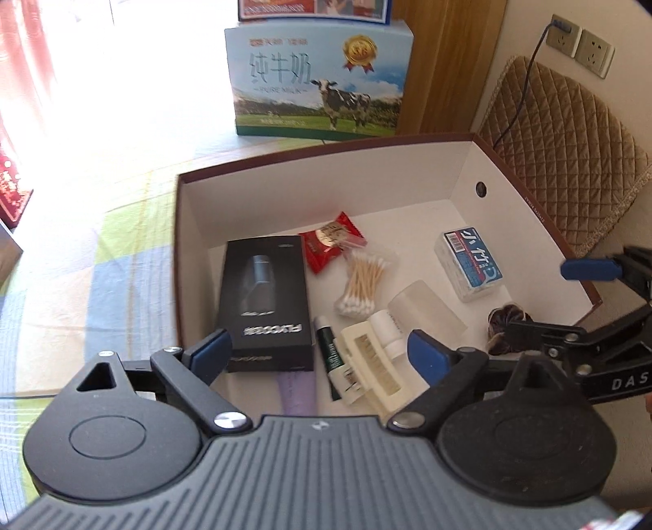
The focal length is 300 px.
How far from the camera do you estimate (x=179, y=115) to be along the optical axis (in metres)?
0.55

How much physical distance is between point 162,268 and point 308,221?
19.0 centimetres

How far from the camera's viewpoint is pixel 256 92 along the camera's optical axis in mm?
423

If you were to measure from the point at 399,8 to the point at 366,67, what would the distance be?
9.71 inches

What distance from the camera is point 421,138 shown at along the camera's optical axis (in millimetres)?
306

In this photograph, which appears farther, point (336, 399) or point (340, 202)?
point (340, 202)

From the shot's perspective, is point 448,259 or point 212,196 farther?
point 448,259

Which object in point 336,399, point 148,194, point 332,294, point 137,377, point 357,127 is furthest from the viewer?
point 357,127

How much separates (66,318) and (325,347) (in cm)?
33.4

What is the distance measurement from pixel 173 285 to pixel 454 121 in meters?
0.83

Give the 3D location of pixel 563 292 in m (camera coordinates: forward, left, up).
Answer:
(0.233, -0.247, -0.033)

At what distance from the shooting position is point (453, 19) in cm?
46.9

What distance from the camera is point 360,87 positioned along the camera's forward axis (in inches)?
15.73

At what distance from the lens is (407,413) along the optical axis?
6.2cm

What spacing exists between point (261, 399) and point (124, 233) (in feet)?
0.98

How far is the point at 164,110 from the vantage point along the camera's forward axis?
57.0cm

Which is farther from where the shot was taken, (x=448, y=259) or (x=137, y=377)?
(x=448, y=259)

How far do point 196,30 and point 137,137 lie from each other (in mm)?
1008

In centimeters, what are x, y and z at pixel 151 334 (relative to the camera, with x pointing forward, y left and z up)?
(28.9, 18.4, -8.2)

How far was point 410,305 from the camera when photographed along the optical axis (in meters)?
0.29

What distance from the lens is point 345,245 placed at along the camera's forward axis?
1.079ft

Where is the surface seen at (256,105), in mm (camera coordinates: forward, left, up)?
(442, 104, 251)

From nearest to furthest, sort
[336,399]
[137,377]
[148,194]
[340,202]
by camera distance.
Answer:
[137,377] → [336,399] → [340,202] → [148,194]
